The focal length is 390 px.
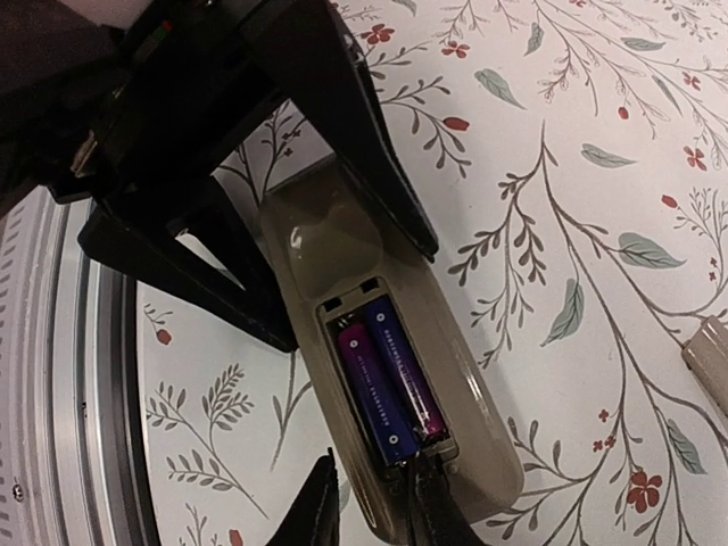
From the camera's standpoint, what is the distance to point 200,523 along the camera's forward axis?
0.118 metres

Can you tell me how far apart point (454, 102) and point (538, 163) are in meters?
0.048

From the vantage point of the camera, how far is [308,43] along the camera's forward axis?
2.99 inches

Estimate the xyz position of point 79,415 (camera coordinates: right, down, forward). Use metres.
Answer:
(-0.138, 0.070, 0.142)

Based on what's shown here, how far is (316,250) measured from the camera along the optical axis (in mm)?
119

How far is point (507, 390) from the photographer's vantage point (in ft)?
0.388

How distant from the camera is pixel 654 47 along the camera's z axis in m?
0.159

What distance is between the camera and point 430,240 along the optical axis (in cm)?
11.0

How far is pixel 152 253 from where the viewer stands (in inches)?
3.96

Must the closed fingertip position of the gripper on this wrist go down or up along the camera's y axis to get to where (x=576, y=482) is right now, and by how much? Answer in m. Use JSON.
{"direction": "down", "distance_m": 0.018}

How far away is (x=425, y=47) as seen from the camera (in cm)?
18.1

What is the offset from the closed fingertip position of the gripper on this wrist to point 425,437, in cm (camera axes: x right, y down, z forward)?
(1.5, -0.8, 0.2)

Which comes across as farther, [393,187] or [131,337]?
[131,337]

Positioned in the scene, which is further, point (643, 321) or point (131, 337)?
point (131, 337)

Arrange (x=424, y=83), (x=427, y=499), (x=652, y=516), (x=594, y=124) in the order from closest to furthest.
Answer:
(x=427, y=499) → (x=652, y=516) → (x=594, y=124) → (x=424, y=83)

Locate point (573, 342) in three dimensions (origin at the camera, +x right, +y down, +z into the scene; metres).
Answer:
(0.072, 0.025, 0.119)

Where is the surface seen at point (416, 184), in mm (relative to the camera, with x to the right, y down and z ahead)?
(20, -34, 151)

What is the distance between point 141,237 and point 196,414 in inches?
2.96

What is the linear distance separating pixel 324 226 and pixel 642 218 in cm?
12.5

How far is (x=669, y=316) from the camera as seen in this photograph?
0.114 meters

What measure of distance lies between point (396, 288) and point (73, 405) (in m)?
0.167

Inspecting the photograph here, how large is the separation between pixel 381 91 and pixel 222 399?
0.153 meters

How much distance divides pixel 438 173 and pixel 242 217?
85 millimetres

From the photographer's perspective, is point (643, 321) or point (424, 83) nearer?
point (643, 321)

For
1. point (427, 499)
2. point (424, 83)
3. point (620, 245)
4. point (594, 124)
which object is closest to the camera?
point (427, 499)

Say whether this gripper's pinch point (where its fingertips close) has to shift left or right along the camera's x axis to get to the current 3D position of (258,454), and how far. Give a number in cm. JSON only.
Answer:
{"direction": "left", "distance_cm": 4.0}

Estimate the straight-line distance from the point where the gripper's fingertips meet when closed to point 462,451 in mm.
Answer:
25
